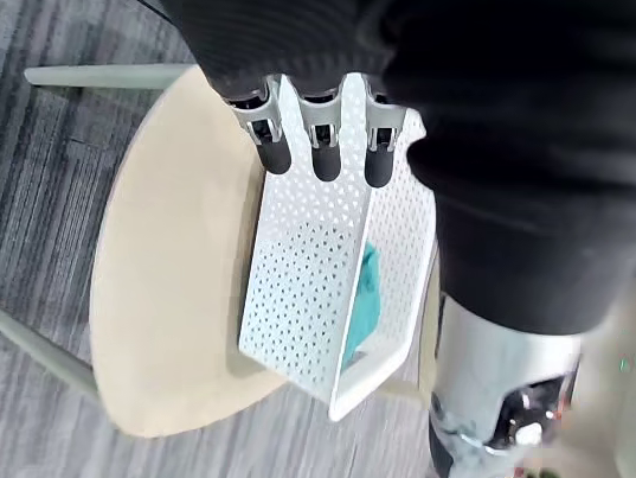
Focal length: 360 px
Is the basket at pixel 334,292 more distant from the camera than 30 inches? no
Guess how far the surface at 222,223 is from the lens. 14.7 inches
How do the surface at 237,470 and the surface at 188,457 compare, which is closer to the camera? the surface at 188,457
